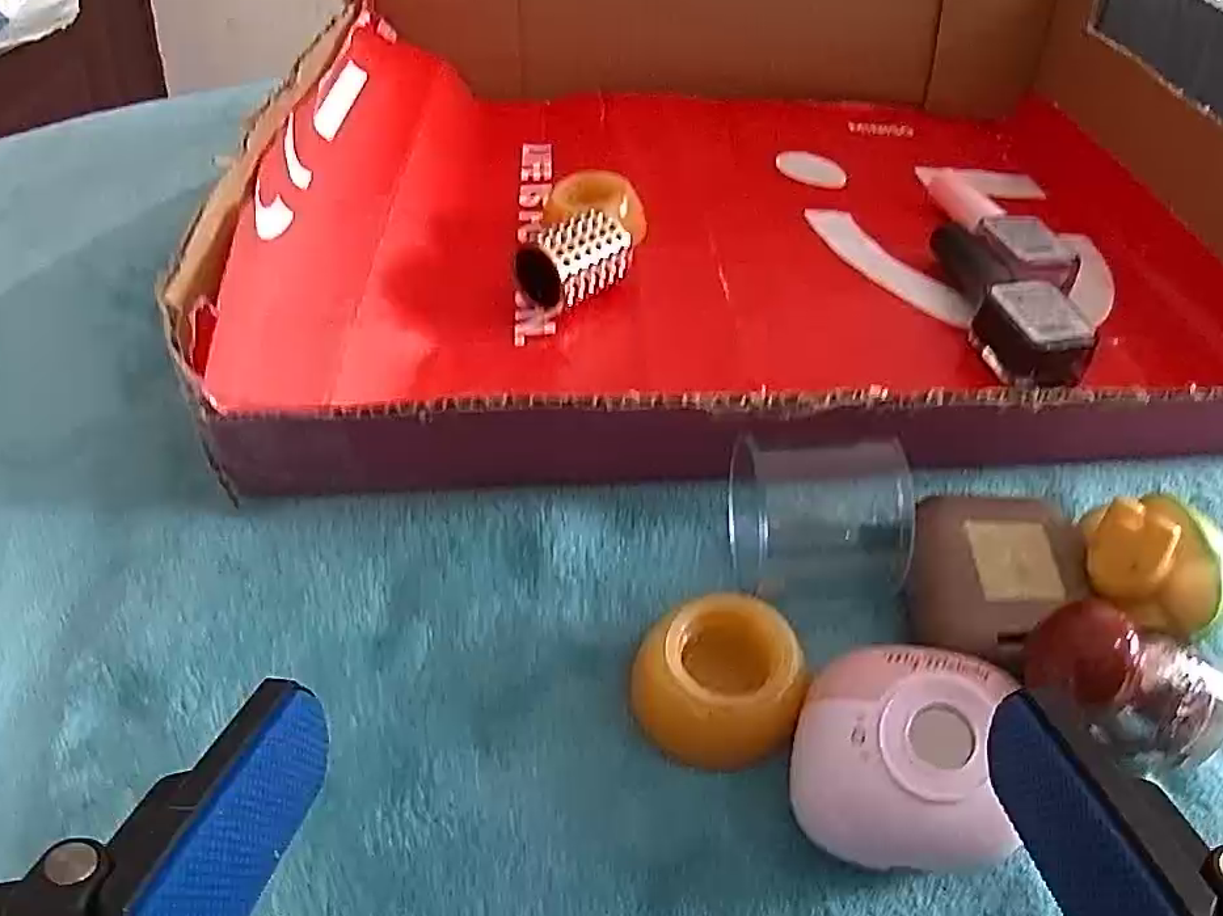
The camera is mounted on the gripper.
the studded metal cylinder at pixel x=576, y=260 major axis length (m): 0.039
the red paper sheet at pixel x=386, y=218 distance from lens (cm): 25.5
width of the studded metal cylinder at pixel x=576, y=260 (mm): 25
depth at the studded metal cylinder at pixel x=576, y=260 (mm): 237
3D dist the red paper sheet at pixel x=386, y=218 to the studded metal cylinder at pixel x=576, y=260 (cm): 7.3
